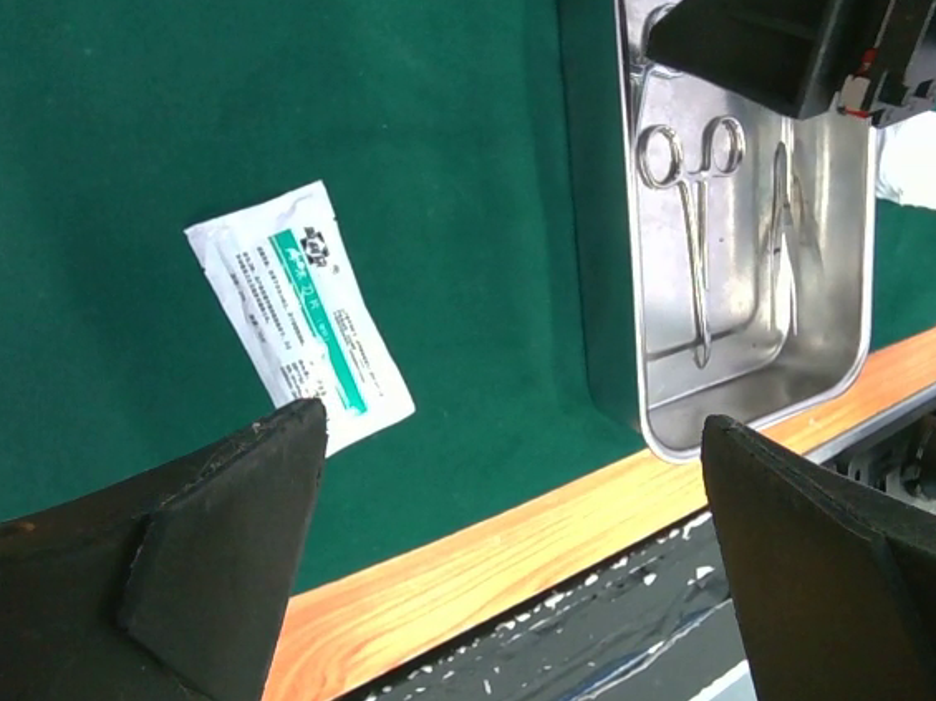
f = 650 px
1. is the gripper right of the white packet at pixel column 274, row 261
Yes
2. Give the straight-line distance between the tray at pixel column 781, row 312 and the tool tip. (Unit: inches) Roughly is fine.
10 inches
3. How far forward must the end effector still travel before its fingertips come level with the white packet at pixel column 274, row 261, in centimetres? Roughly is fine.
8 centimetres
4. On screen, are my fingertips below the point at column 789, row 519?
No
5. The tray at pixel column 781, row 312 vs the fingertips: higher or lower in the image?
Higher
